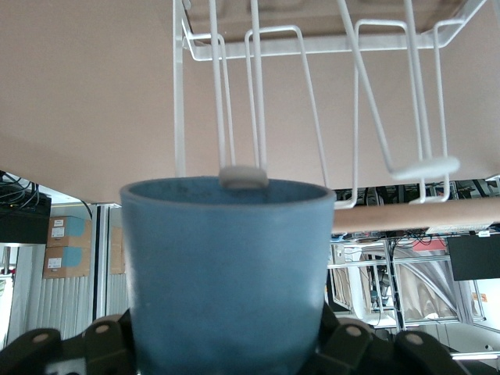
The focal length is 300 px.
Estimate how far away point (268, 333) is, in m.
0.093
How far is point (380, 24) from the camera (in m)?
0.257
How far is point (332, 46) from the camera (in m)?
0.270
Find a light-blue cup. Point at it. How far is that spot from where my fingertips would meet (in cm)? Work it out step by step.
Where the fingertips would meet: at (233, 305), depth ≈ 16.4 cm
Light-blue cup: at (226, 263), depth ≈ 8.5 cm
Ahead = object depth − fingertip depth = 8.5 − 16.4 = -7.9 cm
Right of the fingertips ≈ 0.3 cm
Down from the fingertips ≈ -4.2 cm
Total distance = √(ahead² + right² + down²) = √((-7.9)² + 0.3² + (-4.2)²) = 9.0 cm
